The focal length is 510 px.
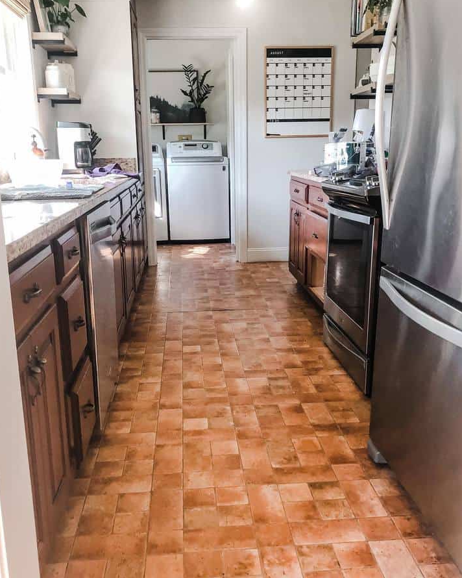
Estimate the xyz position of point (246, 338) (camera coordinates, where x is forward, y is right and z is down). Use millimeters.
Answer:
(2964, 92, 285)

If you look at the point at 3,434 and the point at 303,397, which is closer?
the point at 3,434

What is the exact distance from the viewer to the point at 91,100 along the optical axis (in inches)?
158

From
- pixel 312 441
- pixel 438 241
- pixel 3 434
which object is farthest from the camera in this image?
pixel 312 441

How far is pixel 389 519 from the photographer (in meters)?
1.51

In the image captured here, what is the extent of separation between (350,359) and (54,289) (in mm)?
1457

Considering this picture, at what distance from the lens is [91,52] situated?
3912 mm

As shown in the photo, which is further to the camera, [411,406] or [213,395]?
[213,395]

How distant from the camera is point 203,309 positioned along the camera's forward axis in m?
3.53

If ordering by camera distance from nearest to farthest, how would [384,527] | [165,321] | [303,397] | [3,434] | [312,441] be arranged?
[3,434] < [384,527] < [312,441] < [303,397] < [165,321]

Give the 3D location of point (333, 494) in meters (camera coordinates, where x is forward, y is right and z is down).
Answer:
(1.61, 0.32, 0.64)

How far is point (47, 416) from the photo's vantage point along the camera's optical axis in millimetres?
1252

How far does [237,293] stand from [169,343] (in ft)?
3.64

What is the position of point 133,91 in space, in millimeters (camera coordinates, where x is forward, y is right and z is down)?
(4035, -768, -1559)

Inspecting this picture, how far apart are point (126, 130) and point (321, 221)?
6.32 feet

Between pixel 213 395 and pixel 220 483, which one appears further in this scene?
pixel 213 395

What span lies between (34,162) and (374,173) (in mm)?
1586

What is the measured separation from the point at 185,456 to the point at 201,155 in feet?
15.0

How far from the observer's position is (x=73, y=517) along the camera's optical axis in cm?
151

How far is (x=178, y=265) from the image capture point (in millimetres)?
4890

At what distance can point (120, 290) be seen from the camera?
2.69m

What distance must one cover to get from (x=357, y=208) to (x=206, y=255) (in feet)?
10.6

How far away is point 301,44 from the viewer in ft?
14.9
